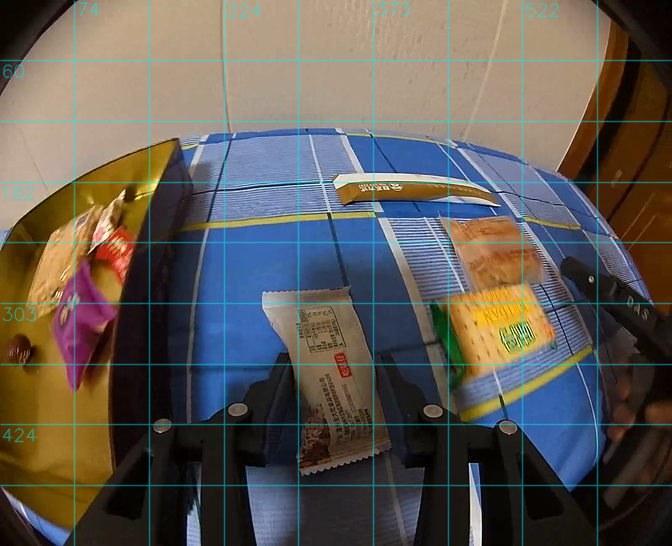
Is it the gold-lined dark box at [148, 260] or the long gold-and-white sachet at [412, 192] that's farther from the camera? The more distant is the long gold-and-white sachet.
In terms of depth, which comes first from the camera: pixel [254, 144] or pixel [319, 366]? Pixel [319, 366] is the nearer one.
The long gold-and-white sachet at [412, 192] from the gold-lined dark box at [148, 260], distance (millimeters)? approx 203 millimetres
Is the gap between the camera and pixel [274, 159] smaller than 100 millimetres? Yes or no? No.
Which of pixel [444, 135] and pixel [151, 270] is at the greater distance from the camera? Pixel [444, 135] is further.
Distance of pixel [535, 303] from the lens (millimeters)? I'd say 137 millimetres.
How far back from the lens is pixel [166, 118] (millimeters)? Looks like 242 millimetres.
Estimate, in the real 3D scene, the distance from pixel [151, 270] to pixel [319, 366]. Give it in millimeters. approx 101 millimetres
